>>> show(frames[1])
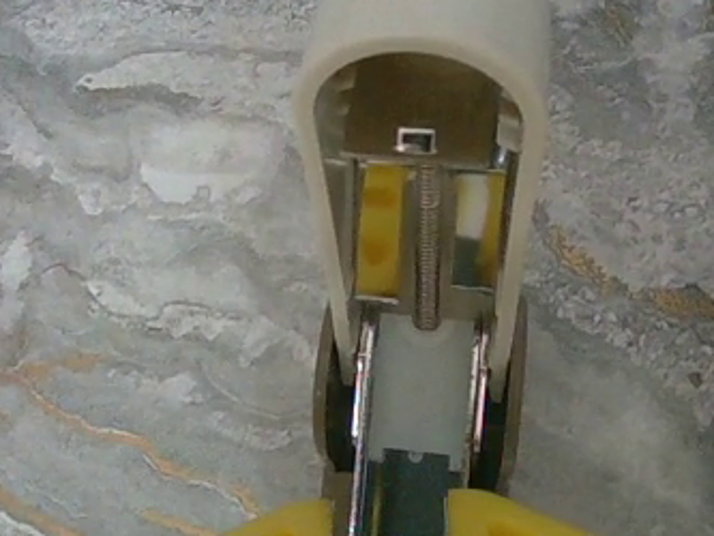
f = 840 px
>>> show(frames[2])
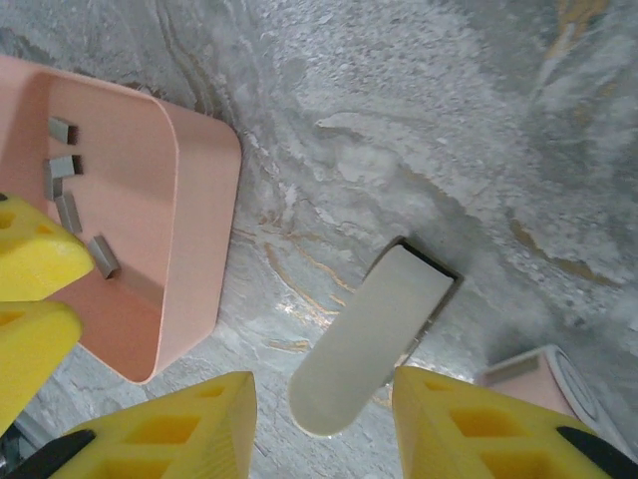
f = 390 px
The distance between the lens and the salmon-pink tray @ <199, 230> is 6.5 inches.
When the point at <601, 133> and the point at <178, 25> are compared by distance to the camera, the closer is the point at <601, 133>.
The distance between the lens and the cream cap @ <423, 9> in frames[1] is 2.6 inches.
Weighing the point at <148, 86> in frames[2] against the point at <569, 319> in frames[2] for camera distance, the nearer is the point at <569, 319> in frames[2].
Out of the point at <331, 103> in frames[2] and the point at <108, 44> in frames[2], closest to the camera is the point at <331, 103> in frames[2].
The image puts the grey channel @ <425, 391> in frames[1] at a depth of 4.3 inches.
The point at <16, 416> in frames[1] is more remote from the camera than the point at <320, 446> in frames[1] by 1.1 inches.
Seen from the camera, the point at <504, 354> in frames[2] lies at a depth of 5.5 inches.
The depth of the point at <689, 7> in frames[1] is 5.2 inches.
